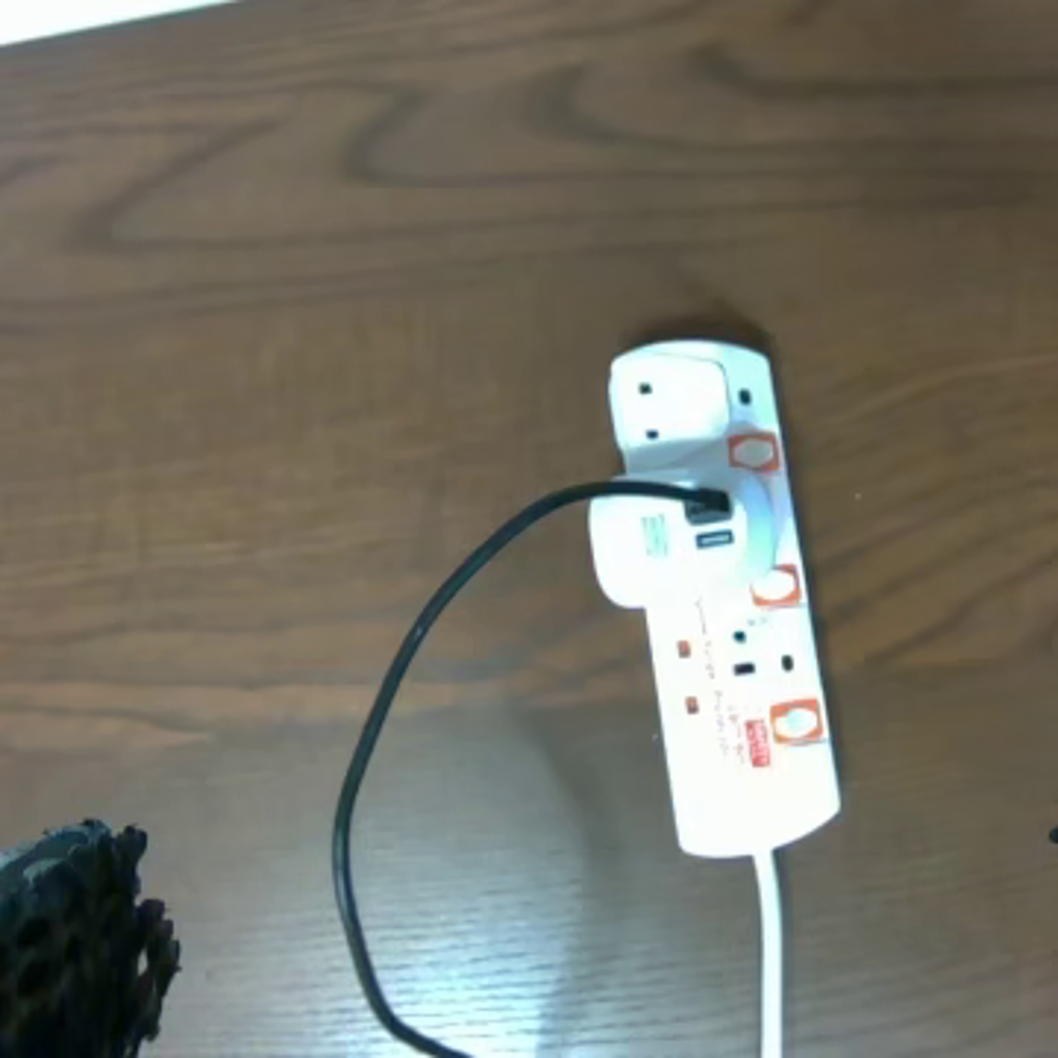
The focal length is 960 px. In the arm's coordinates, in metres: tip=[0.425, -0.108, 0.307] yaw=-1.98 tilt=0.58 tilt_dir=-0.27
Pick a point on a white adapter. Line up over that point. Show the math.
White adapter: pixel (695, 562)
Where the gripper would land: (645, 718)
Offset right in the picture ≈ 0.020 m
Offset up in the picture ≈ 0.060 m
Picture right, in the arm's axes = (cos(yaw), sin(yaw)) = (cos(-1.98), sin(-1.98)) = (-0.398, -0.917)
Picture up, in the arm's axes = (-sin(yaw), cos(yaw)) = (0.917, -0.398)
Move = offset right * picture right + offset up * picture up = 0.020 * (-0.398, -0.917) + 0.060 * (0.917, -0.398) = (0.047, -0.042) m
Target = tip + move = (0.425, -0.108) + (0.047, -0.042) = (0.472, -0.150) m
Distance to move = sqrt(0.047^2 + (-0.042)^2) = 0.063 m
Already lined up (within 0.02 m)? 0.063 >= 0.02, so no
